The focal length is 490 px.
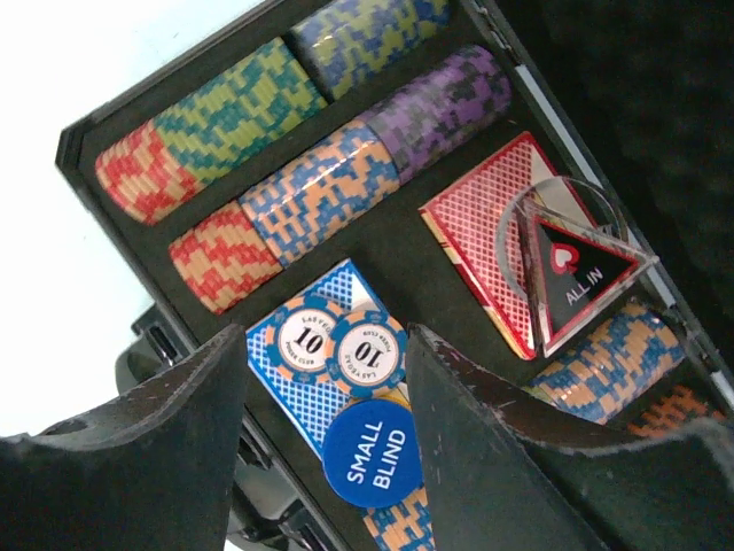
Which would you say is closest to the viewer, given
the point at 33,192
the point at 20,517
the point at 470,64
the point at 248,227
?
the point at 20,517

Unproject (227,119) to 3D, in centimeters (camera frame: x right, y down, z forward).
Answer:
(-6.1, -6.8, 21.0)

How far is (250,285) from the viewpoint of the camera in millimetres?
220

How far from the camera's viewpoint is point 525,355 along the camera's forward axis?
0.244 m

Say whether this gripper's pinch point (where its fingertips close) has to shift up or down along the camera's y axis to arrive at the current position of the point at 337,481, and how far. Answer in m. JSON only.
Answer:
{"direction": "down", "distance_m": 0.074}

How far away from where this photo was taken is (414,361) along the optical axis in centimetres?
13.0

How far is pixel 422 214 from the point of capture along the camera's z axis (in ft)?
0.786

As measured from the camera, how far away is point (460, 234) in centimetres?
23.6

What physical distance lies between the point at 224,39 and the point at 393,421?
0.632ft

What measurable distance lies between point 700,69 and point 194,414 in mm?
235

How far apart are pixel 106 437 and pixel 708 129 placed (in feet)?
0.838

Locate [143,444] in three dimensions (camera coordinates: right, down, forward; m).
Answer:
(-0.029, 0.022, 0.061)

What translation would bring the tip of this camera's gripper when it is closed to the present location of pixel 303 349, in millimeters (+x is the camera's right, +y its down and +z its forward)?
(-16, 15, 71)

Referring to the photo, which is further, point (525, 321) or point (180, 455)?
point (525, 321)

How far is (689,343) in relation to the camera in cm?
26.8

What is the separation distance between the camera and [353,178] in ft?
0.716

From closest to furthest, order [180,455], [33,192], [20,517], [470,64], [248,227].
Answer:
[20,517]
[180,455]
[248,227]
[470,64]
[33,192]

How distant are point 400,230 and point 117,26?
195 millimetres

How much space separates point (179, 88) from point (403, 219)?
0.397ft

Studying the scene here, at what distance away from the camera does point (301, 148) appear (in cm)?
23.0

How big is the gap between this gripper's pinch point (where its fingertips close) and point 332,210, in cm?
8.4

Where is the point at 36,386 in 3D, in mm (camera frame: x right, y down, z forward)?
(-184, 61, 258)

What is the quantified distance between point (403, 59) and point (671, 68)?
0.114 meters

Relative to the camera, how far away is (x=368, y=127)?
22.2 centimetres

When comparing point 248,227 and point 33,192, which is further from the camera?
point 33,192

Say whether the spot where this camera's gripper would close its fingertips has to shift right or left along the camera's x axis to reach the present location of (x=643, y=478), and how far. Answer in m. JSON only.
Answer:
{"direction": "right", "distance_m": 0.036}

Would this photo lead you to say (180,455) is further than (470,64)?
No
